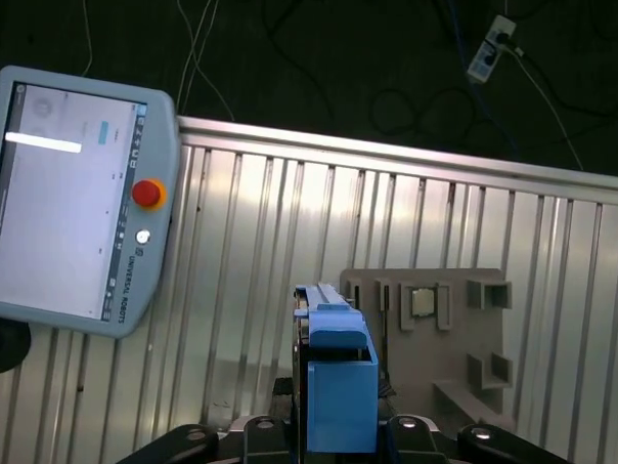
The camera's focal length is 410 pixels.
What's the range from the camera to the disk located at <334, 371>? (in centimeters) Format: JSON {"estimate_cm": 11.4}
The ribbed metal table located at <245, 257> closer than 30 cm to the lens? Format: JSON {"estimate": false}
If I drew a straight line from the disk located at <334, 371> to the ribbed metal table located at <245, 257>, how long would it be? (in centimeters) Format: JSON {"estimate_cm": 41.0}
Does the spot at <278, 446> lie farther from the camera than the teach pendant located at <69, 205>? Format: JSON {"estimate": false}
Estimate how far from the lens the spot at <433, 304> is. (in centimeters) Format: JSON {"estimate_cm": 51.1}
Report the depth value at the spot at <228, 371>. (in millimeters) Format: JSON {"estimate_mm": 508}
